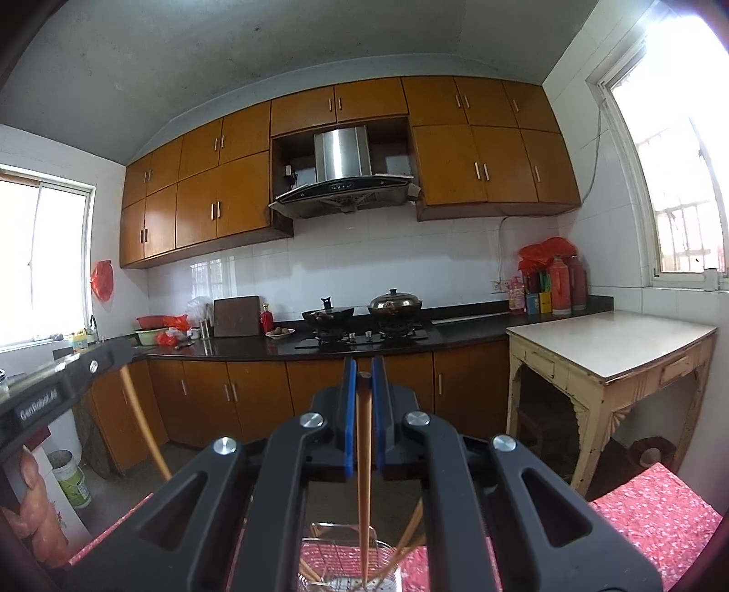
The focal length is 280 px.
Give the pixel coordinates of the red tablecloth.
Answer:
(648, 511)

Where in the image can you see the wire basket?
(346, 558)

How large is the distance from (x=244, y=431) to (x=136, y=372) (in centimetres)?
87.0

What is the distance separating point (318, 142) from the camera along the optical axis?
156.5cm

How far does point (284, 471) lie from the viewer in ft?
0.187

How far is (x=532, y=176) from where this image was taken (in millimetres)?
1376

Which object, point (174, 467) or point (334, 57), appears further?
point (334, 57)

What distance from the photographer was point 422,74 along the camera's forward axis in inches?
56.40

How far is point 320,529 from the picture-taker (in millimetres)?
261

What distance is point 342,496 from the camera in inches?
46.25

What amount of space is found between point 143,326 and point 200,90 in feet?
6.319

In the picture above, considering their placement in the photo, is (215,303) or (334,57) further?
(215,303)

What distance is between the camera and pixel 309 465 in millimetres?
64

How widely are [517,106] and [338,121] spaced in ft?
3.986

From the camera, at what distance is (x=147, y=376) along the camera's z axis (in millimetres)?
1474

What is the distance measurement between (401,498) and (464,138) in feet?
6.590

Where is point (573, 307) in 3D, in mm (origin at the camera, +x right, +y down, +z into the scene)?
(1316, 61, 1393)

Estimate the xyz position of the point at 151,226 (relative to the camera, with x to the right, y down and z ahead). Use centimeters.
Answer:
(-164.1, -54.8, 165.9)

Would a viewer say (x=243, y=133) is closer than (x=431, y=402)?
No
